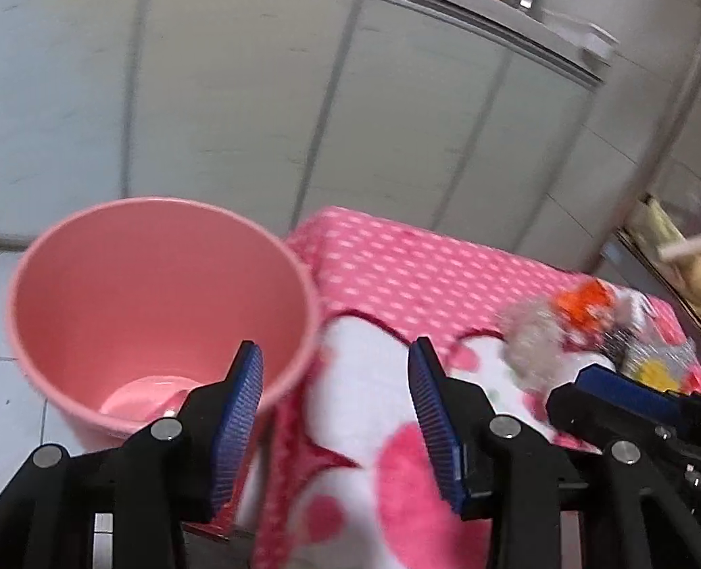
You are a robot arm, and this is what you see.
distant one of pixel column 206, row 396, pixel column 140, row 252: pixel column 140, row 252
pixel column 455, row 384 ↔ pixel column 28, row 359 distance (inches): 8.8
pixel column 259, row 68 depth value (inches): 27.4
